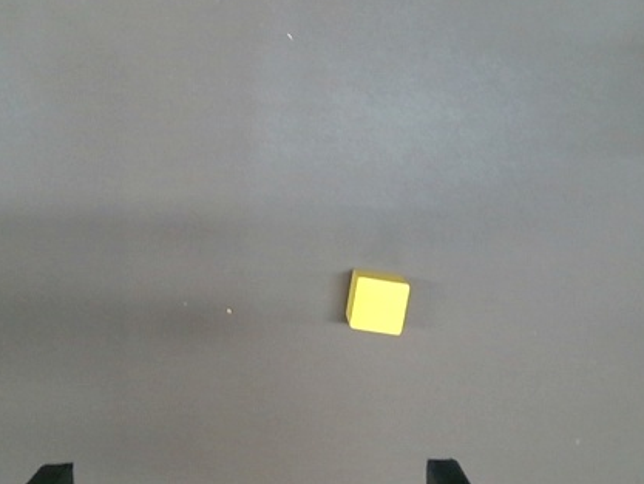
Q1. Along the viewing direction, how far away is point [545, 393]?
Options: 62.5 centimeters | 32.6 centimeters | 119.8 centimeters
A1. 62.5 centimeters

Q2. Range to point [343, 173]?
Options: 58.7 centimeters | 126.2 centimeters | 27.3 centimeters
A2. 58.7 centimeters

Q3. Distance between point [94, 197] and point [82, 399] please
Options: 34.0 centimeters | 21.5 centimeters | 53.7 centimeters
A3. 21.5 centimeters

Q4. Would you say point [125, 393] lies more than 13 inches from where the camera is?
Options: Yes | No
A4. Yes

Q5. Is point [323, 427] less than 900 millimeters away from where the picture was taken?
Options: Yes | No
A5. Yes

